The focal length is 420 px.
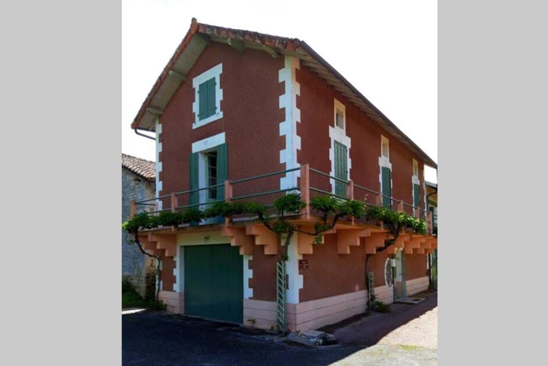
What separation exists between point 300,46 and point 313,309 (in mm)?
6310

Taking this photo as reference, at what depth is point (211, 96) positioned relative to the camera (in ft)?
41.6

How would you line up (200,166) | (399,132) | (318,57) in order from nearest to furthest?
1. (318,57)
2. (200,166)
3. (399,132)

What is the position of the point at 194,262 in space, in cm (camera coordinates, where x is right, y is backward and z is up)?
(-244, -1291, -244)

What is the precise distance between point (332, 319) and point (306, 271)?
73.1 inches

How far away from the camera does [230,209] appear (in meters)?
9.89

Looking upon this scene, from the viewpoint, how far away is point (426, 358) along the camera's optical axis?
7.89 metres

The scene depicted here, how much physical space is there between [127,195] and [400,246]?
11325mm

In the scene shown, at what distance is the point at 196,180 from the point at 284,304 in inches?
191

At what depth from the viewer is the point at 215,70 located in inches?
497

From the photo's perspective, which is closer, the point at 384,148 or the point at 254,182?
the point at 254,182

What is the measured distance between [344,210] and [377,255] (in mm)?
5537

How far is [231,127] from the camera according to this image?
1186cm

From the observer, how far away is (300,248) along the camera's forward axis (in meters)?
10.00

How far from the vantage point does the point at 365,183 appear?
1399 centimetres

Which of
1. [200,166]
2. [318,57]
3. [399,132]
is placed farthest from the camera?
[399,132]

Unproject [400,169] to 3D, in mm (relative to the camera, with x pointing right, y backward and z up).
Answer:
(5302, -17553, 581)

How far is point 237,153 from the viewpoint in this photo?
38.0 ft

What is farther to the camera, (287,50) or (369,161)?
(369,161)

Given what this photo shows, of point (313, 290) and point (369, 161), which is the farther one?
point (369, 161)

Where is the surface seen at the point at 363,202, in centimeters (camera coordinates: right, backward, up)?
(229, -1065, -50)

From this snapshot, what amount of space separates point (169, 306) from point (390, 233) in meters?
7.43

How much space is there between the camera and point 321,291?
1089cm
